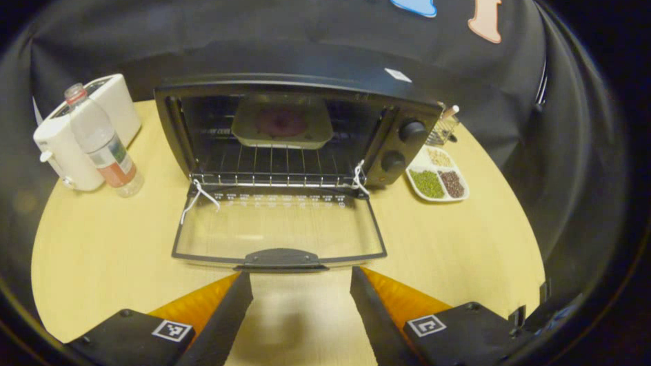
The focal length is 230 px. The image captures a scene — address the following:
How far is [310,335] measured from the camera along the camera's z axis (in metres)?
0.21

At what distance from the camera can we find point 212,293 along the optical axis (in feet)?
0.33

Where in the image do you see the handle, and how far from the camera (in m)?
[281, 258], 0.253 m

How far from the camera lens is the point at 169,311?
7.1 centimetres

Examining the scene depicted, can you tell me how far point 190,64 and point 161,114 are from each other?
83mm

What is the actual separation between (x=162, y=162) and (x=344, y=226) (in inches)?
13.86

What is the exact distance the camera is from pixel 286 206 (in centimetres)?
32.9

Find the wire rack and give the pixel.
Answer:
(273, 165)

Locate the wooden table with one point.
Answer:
(94, 254)

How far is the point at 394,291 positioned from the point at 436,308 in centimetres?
3.0

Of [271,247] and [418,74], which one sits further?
[418,74]

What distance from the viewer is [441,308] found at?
0.08m

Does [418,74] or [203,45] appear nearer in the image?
[203,45]

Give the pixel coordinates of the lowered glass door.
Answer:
[281,230]

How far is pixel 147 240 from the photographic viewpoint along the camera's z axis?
236 millimetres

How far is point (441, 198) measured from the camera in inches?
14.96

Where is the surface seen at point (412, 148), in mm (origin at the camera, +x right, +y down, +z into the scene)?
(120, -52, 284)

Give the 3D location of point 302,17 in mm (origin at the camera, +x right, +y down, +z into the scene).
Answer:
(-32, -408, 349)

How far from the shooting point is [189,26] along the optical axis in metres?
0.29

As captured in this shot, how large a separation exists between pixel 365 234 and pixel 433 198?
160mm

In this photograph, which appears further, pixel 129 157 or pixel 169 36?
pixel 169 36

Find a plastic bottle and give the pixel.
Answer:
(102, 140)
